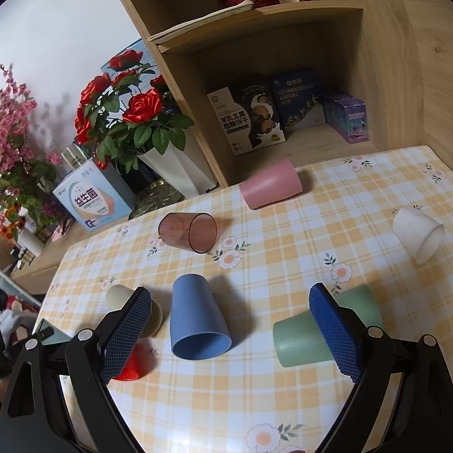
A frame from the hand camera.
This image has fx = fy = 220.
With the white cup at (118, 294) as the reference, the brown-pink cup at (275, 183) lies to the right in the picture.
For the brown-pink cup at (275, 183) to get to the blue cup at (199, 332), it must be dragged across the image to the left.
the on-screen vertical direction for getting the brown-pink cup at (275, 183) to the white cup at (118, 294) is down
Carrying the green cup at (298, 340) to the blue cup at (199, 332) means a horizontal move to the left in the frame.
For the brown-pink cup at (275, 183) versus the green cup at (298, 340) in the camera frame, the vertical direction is up.
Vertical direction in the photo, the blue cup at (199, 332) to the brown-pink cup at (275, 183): up.
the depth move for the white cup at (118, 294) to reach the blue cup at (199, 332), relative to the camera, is closer
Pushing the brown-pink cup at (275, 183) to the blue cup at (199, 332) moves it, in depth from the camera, closer
